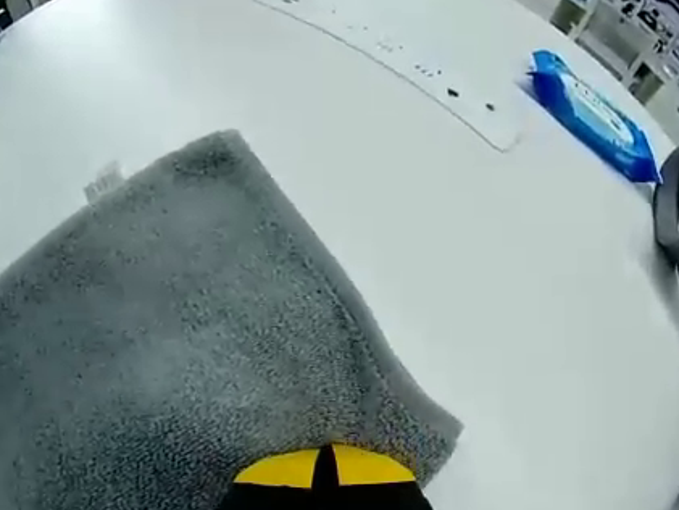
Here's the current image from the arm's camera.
[request] Camera distance of the point at 504,475?
[reply] about 11.9 centimeters
[request] Where along the depth axis is the point at 460,102, counting from the camera?
[reply] about 23.3 centimeters
[request] How far away does the point at 557,460 sit from the point where this was shot?
[reply] about 12.5 centimeters
[request] Let me know the depth of the point at 154,49.
[reply] about 21.7 centimeters
[request] How far is it from the point at 166,347 over to the point at 460,102?
[reply] about 25.0 centimeters
[request] 40 centimeters: is the point at 145,117 farther than that from the camera? Yes or no?
[reply] no
[request] Calculate the distance from the point at 452,128 to the point at 145,117.
[reply] about 19.9 centimeters
